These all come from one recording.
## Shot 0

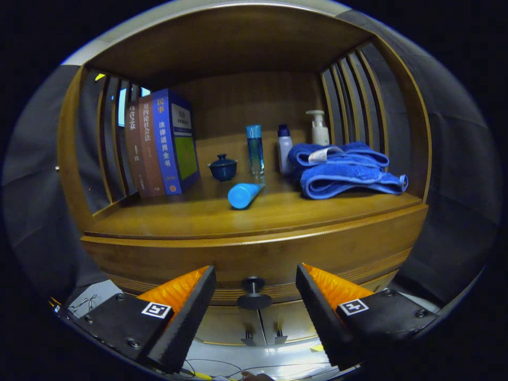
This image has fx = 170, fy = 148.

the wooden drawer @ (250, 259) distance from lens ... 0.150 m
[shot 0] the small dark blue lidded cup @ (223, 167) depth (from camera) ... 0.387 m
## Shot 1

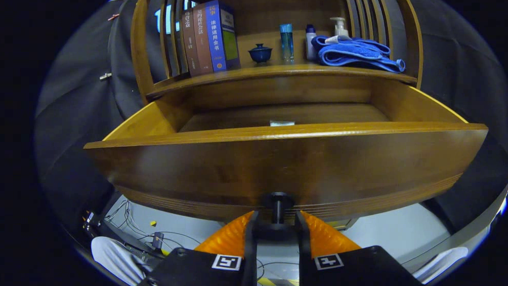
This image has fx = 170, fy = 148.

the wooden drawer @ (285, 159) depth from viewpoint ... 0.105 m
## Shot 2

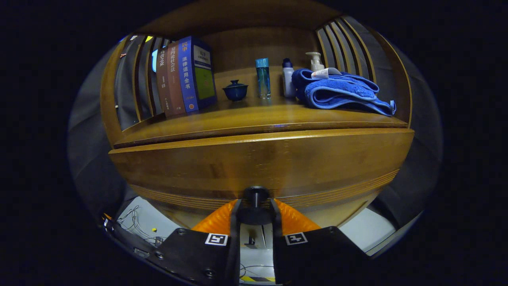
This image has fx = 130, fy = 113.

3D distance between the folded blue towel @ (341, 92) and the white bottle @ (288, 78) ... 0.209 m
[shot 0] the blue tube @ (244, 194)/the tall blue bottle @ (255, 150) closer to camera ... the blue tube
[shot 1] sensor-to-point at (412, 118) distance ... 0.192 m
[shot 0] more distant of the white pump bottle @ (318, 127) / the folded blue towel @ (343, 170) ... the white pump bottle
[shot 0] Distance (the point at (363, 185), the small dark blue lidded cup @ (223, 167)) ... 0.290 m
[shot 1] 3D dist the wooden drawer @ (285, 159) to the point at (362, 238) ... 0.804 m
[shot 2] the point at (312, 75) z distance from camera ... 0.163 m
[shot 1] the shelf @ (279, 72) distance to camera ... 0.235 m
